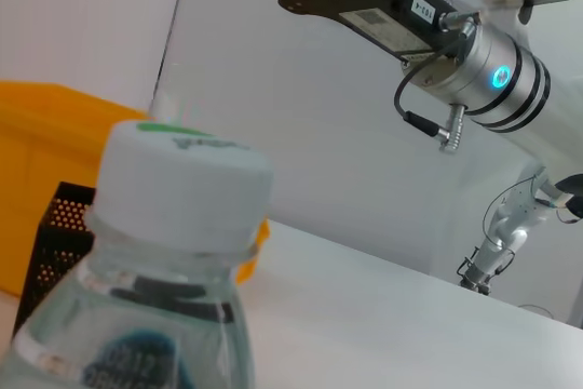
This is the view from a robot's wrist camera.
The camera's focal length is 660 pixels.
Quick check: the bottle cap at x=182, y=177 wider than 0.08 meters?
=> no
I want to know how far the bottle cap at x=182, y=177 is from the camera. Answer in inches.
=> 4.4 inches
